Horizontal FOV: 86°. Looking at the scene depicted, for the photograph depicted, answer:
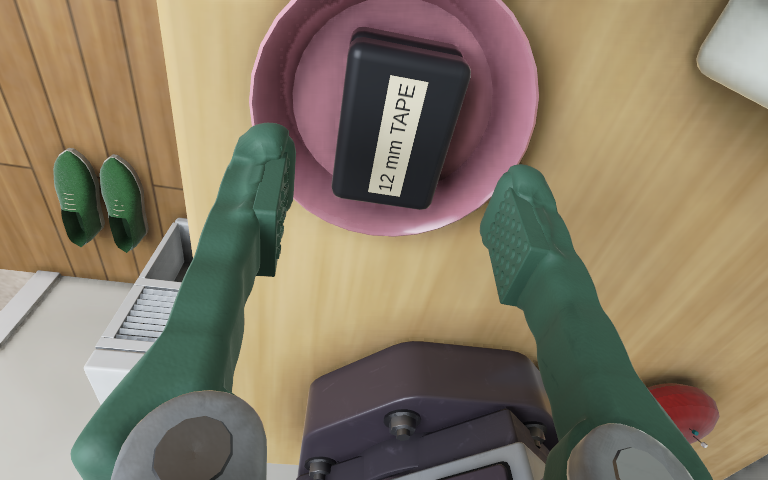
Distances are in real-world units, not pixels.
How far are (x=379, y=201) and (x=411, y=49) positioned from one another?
0.063 m

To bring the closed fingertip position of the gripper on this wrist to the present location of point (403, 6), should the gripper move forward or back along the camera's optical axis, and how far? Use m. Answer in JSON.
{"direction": "forward", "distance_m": 0.027}

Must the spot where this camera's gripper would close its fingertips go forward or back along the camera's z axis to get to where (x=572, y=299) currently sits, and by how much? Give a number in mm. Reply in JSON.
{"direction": "back", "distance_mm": 40}

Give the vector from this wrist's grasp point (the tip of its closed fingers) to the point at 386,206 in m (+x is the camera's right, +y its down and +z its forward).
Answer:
(-0.002, 0.000, 0.080)

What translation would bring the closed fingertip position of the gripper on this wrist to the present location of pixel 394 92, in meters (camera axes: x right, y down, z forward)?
(0.000, -0.037, 0.016)

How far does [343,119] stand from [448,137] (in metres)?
0.042

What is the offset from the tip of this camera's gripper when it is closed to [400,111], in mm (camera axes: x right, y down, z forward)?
(3, -31, 21)

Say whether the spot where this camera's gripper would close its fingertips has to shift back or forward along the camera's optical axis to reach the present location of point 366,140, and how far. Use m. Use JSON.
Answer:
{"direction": "forward", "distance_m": 0.029}

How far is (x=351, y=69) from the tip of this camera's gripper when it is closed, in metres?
0.048

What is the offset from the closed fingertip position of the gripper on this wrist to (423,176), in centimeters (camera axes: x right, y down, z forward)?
(1.3, -1.0, 4.0)

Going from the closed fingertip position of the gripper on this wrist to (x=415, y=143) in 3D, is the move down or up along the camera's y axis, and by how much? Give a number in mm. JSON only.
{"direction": "up", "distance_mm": 21}

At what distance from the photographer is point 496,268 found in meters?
0.123

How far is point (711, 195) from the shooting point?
0.227 metres

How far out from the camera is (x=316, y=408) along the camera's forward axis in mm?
309

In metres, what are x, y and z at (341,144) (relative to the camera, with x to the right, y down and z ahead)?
(-0.017, -0.038, 0.166)

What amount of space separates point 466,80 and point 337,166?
0.061 meters

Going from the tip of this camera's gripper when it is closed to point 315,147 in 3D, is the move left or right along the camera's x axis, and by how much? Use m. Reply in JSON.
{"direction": "left", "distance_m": 0.037}

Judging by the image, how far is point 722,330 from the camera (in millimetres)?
303

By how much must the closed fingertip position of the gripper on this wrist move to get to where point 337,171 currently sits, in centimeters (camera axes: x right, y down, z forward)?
(-2.3, -1.2, 3.9)

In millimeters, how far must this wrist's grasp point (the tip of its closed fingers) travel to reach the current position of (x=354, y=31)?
71
